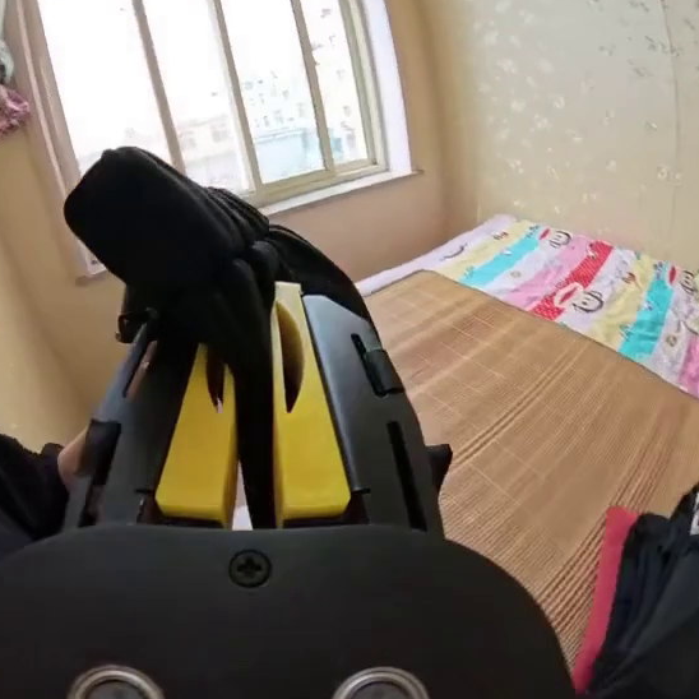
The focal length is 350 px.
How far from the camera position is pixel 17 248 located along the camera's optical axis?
962 millimetres

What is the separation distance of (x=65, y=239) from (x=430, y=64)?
219.7 cm

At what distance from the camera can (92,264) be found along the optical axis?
1188 mm

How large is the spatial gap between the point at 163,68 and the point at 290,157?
798 millimetres

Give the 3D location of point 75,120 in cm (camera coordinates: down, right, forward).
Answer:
(-98.0, -113.1, 100.1)

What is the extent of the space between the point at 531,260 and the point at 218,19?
72.22 inches

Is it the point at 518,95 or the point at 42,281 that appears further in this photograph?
the point at 518,95

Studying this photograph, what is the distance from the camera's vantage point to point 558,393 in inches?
35.29

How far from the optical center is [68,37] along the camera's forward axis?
2.628 feet

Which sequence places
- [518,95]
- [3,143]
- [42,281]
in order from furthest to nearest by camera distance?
[518,95] → [42,281] → [3,143]

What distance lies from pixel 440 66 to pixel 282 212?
52.54 inches

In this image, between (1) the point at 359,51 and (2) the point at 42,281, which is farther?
(1) the point at 359,51

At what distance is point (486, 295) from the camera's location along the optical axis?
1310mm

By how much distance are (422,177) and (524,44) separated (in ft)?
3.155

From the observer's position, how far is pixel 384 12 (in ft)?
4.701

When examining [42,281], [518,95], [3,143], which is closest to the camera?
[3,143]

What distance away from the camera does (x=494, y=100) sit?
1.587 m

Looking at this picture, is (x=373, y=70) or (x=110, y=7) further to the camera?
(x=373, y=70)

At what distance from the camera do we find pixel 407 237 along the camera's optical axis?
2.079 meters

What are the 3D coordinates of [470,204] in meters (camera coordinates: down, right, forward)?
(-0.843, 0.777, 2.066)

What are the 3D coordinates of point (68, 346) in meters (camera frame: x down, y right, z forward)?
(0.026, -1.260, 1.281)

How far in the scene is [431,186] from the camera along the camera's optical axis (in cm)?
205.5

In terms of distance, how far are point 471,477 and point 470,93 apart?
1939 millimetres
